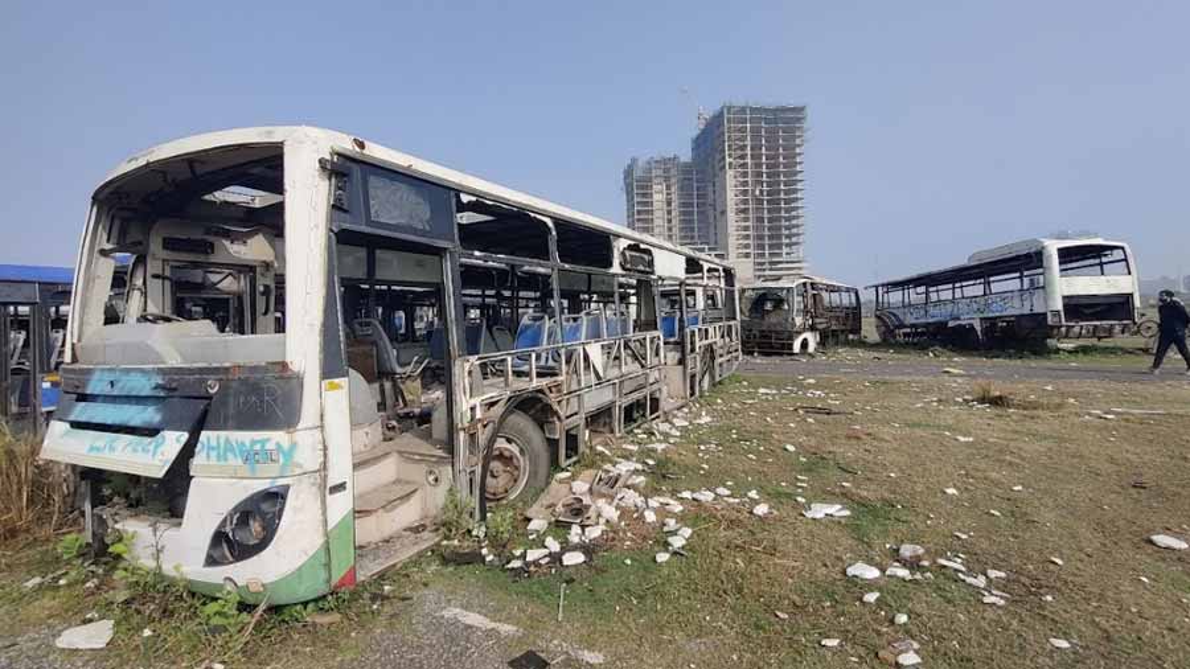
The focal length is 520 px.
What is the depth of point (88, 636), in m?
2.43
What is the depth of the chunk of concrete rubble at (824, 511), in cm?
399.0
